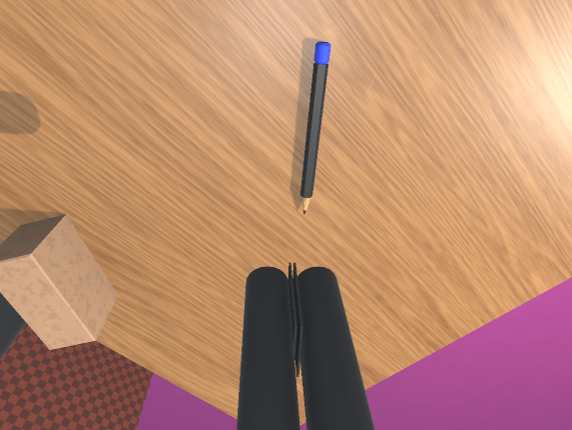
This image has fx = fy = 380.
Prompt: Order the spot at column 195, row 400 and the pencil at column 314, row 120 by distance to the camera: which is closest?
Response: pencil at column 314, row 120

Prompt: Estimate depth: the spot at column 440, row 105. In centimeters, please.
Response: 19.6

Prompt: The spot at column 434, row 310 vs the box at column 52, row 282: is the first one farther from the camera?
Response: yep

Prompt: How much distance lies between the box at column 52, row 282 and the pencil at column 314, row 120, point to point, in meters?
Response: 0.160

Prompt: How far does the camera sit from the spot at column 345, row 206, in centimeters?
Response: 22.6

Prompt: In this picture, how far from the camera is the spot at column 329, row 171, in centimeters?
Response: 21.3

